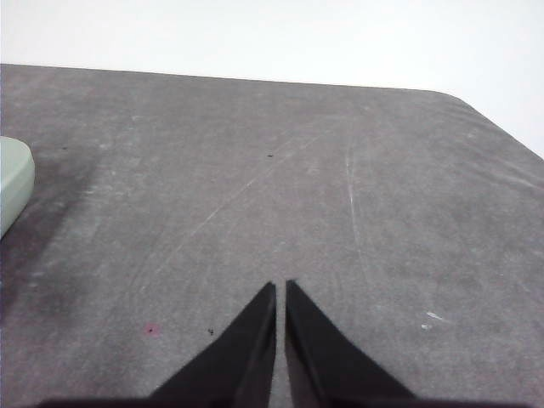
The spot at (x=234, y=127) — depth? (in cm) 50.8
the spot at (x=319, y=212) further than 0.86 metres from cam No
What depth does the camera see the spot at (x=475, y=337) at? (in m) 0.263
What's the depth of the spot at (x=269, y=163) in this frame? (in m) 0.436
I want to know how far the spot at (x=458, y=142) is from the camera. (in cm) 54.5
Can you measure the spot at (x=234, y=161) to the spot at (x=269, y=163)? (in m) 0.041
